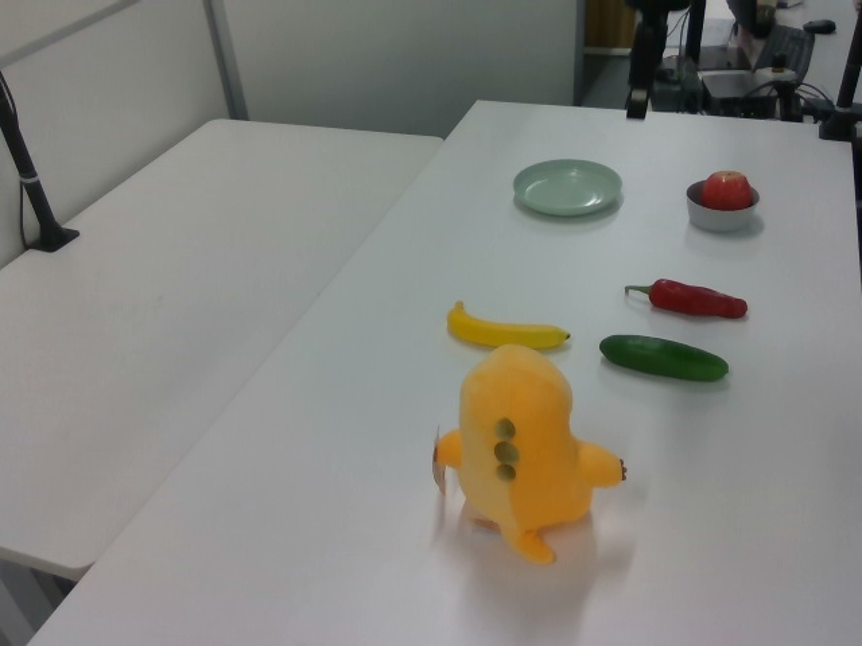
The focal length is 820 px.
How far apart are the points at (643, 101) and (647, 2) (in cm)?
10.5
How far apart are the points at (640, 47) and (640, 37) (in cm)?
1.1
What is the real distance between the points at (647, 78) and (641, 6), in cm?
7.9
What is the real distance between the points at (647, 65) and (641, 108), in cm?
4.7
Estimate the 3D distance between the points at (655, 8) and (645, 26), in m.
0.021
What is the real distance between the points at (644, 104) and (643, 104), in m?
0.004
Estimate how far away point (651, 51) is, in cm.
88.6
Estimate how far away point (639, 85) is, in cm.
91.3
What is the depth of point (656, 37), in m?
0.878
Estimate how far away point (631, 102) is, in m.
0.942
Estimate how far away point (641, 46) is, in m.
0.887
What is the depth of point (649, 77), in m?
0.897
